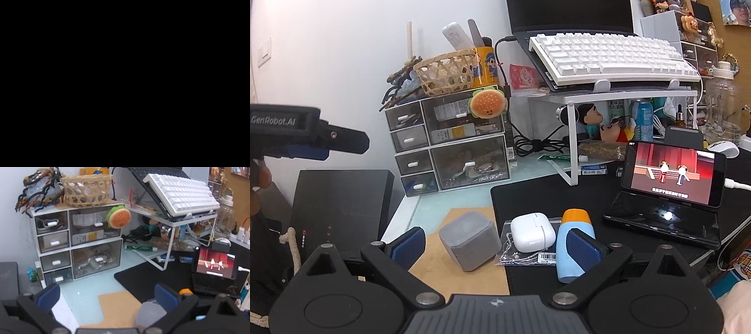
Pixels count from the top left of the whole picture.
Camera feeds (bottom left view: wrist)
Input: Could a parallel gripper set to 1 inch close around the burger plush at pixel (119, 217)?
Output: Nope
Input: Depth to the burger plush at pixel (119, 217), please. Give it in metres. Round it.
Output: It's 0.35 metres away.
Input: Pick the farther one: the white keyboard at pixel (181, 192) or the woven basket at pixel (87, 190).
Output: The white keyboard, by depth.
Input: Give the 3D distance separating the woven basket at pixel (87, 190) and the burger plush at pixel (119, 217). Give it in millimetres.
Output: Straight line: 97 millimetres.
